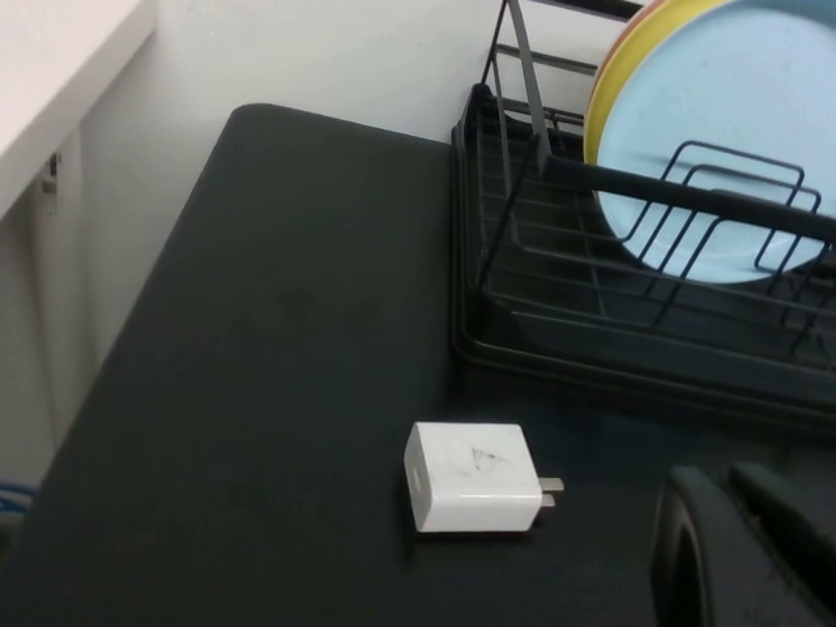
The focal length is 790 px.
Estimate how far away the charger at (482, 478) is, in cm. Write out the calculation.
Physical size ≈ 5.1 cm
Endpoints: (482, 423), (482, 532)
Apparent size = 532 - 423 = 109 px
Distance = focal length * physical size / apparent size = 790 * 5.1 / 109 = 37.0 cm
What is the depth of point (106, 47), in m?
0.58
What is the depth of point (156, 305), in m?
0.45
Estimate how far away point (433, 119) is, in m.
0.68
